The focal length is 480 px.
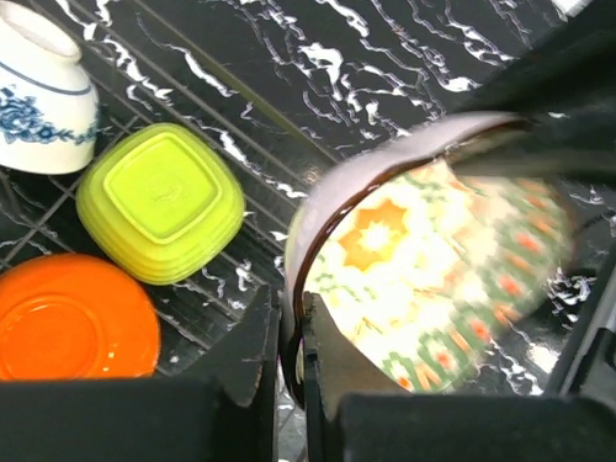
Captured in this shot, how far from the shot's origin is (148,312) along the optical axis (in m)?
0.312

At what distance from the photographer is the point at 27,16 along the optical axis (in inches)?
10.66

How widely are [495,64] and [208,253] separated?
365 mm

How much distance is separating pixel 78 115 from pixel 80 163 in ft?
0.104

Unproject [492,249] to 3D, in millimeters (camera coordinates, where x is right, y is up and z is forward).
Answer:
(63, -6, 164)

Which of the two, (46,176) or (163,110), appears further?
(163,110)

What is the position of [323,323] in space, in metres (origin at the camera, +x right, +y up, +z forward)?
(0.004, -0.022, 0.112)

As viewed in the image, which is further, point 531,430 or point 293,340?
point 293,340

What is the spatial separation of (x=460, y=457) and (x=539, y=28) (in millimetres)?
597

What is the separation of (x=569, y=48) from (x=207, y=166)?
24.2 centimetres

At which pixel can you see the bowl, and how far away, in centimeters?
(436, 256), 16.9 centimeters

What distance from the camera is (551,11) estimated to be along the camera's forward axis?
0.537 m

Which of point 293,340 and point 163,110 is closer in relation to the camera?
point 293,340

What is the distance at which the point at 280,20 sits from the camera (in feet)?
1.399

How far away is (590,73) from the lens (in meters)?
0.101

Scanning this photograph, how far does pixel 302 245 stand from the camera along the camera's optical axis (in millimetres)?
116

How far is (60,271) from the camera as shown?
280mm

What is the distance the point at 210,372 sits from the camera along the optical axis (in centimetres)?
8.2
